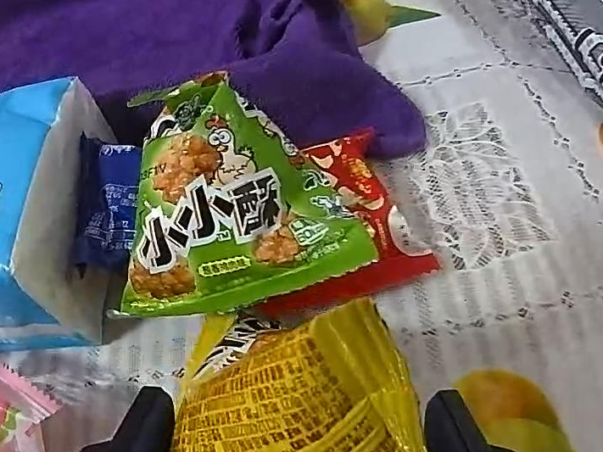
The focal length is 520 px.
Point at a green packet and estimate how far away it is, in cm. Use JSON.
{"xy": [239, 223], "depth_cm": 13.2}
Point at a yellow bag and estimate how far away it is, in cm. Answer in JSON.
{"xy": [296, 426], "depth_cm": 8.0}
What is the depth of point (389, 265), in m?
0.16
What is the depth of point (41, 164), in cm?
14.2
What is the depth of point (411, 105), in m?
0.20
